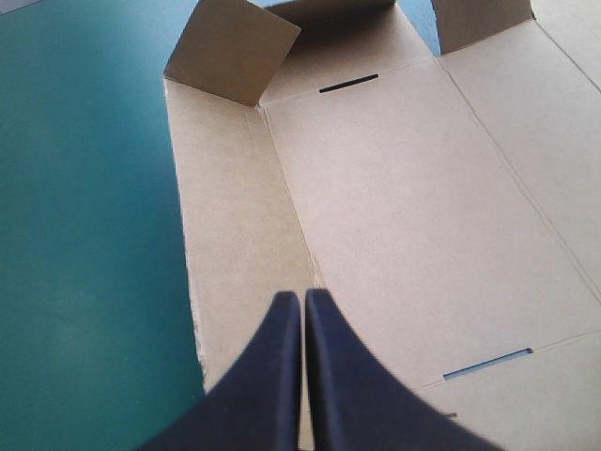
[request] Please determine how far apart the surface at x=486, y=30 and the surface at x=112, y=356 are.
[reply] Estimated: 43.4 centimeters.
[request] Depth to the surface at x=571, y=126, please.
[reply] 38.2 centimeters from the camera.
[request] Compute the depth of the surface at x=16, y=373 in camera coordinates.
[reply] About 32.5 centimeters.
